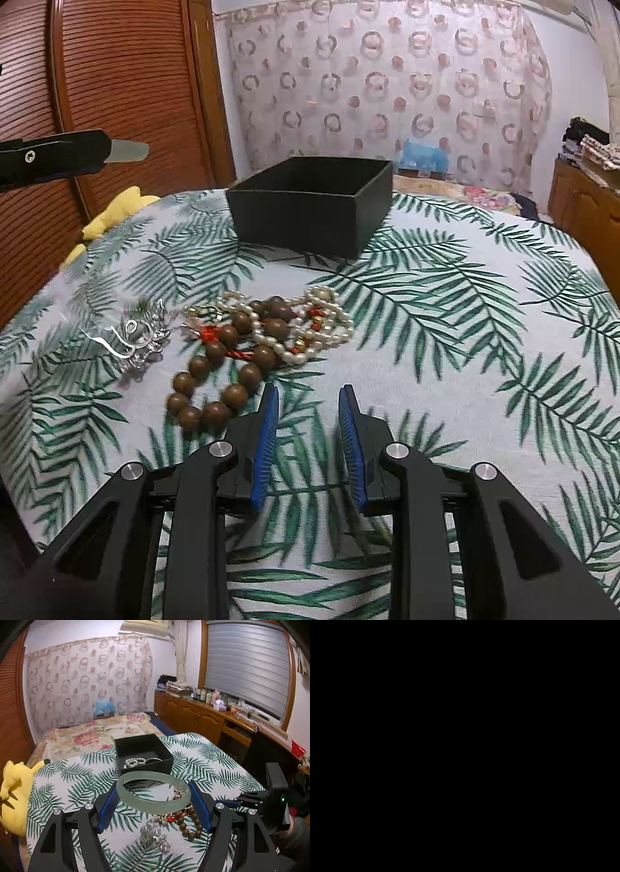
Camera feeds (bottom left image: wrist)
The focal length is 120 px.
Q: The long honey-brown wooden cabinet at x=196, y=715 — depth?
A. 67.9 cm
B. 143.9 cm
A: B. 143.9 cm
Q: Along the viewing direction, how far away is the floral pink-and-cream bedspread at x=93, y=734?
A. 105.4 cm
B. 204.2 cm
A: A. 105.4 cm
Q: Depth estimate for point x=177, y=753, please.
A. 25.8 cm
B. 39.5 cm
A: B. 39.5 cm
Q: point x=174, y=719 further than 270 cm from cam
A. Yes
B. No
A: B. No
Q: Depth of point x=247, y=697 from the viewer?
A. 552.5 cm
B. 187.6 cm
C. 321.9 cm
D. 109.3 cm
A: D. 109.3 cm
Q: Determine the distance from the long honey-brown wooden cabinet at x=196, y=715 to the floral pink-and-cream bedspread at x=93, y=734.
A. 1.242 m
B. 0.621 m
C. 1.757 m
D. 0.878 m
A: A. 1.242 m
